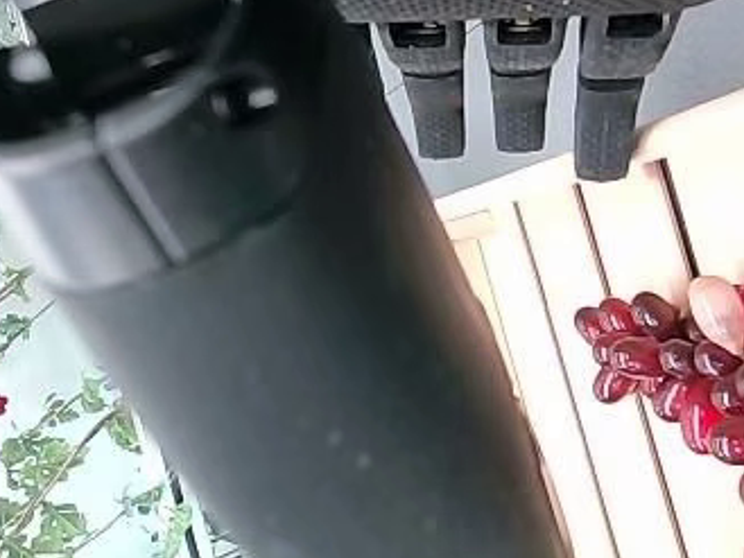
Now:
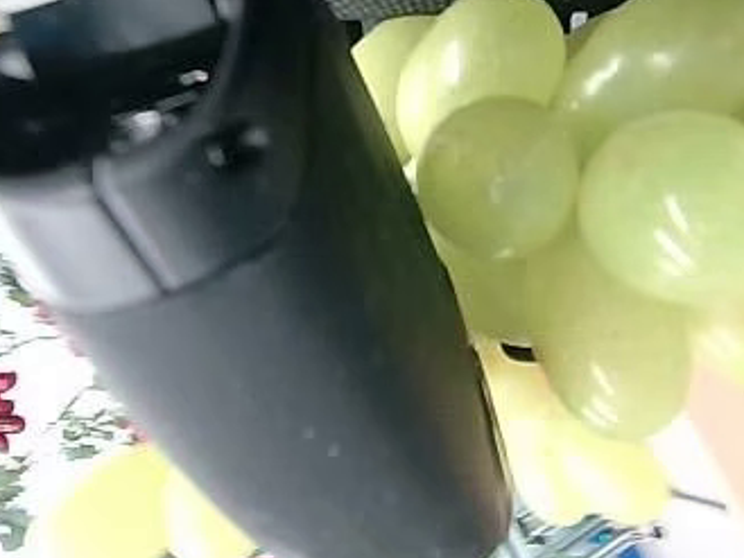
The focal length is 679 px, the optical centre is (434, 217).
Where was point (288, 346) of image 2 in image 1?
moved
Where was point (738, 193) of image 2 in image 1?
out of view
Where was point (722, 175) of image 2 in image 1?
out of view
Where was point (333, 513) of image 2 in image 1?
moved
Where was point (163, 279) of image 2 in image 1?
moved
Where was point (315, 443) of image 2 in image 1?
moved
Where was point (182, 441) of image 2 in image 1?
moved
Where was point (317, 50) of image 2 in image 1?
on the gripper
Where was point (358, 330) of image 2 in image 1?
on the gripper
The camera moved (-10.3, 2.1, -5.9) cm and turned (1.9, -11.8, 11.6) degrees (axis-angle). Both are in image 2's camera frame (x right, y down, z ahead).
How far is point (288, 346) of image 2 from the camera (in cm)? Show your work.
Same point in image 1: it moved, so can't triangulate
Depth ≈ 6.7 cm
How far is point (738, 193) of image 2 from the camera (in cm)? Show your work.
Same point in image 1: out of view, so can't triangulate
Depth ≈ 8.6 cm
